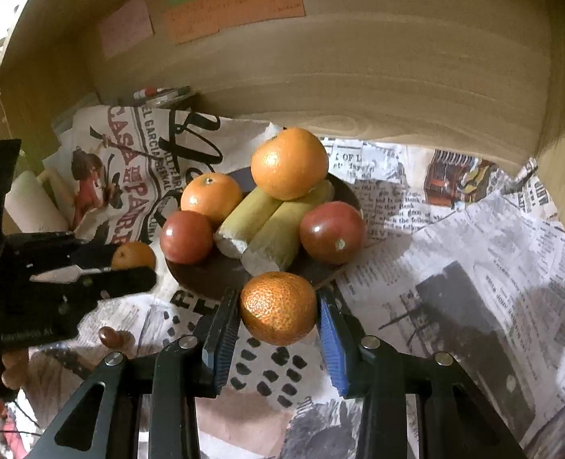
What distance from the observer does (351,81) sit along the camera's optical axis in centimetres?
25.5

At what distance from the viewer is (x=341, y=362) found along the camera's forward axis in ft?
0.229

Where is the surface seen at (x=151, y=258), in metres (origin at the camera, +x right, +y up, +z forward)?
(-0.088, -0.019, 0.151)

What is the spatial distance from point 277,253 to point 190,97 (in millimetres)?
293

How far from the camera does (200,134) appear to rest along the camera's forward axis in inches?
11.32

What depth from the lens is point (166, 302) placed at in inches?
8.08

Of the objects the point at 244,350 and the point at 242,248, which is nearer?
the point at 244,350

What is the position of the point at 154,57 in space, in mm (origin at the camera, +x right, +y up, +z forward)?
(-206, 283, 296)

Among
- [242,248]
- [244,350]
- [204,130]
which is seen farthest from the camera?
[204,130]

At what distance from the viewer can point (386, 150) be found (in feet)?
0.956

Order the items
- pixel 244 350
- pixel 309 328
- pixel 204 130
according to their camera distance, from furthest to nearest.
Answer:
pixel 204 130 → pixel 244 350 → pixel 309 328

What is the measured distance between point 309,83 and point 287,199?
0.563ft

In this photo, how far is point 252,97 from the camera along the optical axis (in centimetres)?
31.4

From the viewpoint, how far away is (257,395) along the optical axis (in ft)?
0.454

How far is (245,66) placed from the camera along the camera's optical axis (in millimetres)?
283

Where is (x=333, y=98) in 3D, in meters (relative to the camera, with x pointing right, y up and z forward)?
(0.065, 0.165, 0.280)

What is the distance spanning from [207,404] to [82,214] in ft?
1.302

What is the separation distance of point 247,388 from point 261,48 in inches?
14.06

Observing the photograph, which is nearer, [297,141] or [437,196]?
[297,141]

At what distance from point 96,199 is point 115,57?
276 millimetres

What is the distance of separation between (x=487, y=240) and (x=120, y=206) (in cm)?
48.7

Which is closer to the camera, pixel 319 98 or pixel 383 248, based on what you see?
pixel 383 248

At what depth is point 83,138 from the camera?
0.280 m
